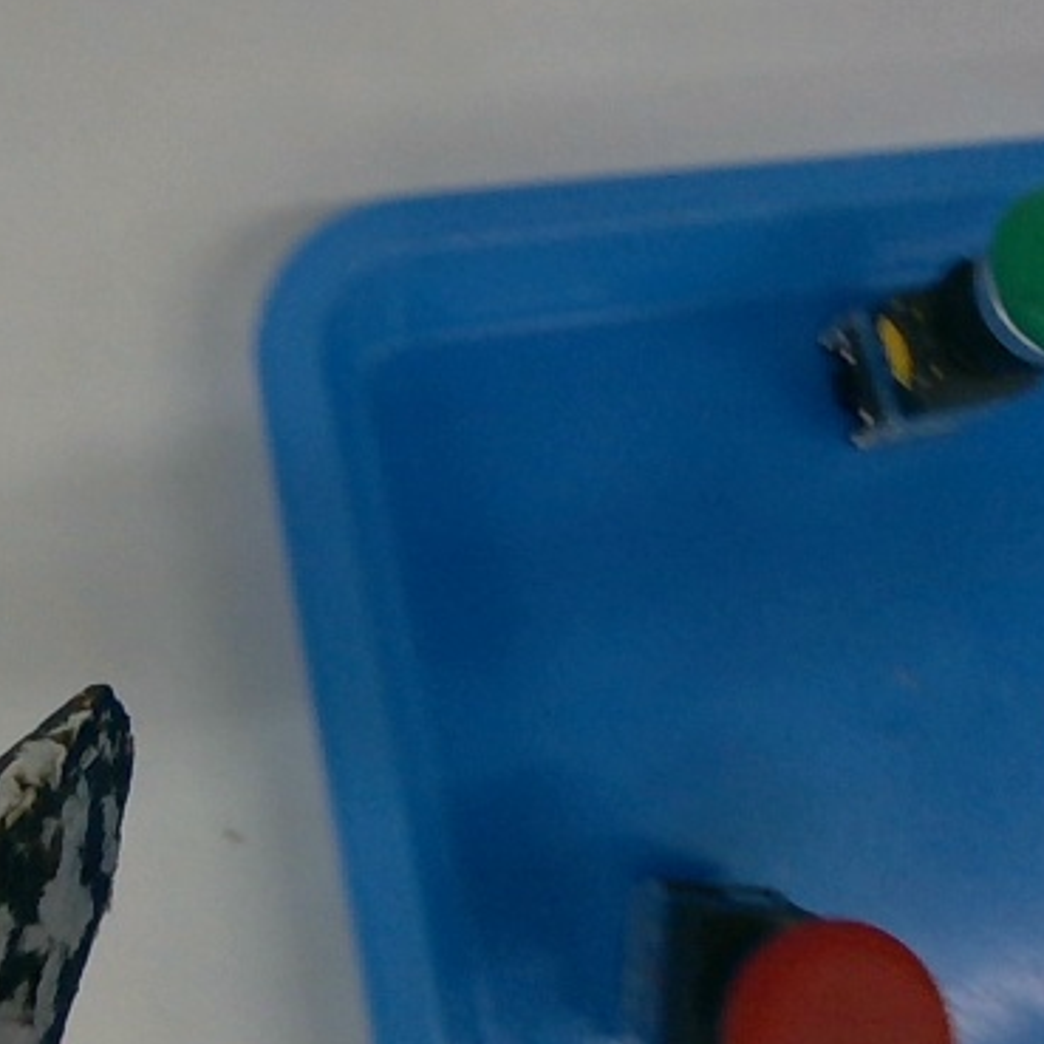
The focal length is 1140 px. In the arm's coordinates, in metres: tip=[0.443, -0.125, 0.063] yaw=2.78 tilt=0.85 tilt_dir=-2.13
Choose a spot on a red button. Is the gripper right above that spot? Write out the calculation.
Red button: pixel (836, 1014)
Spot straight below the gripper: (415, 779)
Gap right in the picture ≈ 0.056 m
Gap up in the picture ≈ -0.038 m
Picture right, in the arm's axes = (cos(yaw), sin(yaw)) = (cos(2.78), sin(2.78)) = (-0.935, 0.354)
Picture up, in the arm's axes = (-sin(yaw), cos(yaw)) = (-0.354, -0.935)
Move = gap right × picture right + gap up × picture up = 0.056 × (-0.935, 0.354) + (-0.038) × (-0.354, -0.935) = (-0.039, 0.055) m
New position = tip + move = (0.443, -0.125) + (-0.039, 0.055) = (0.404, -0.070) m
Length of the move = √((-0.039)² + 0.055²) = 0.067 m
Lined up (within 0.02 m)? 0.067 ≥ 0.02, so no
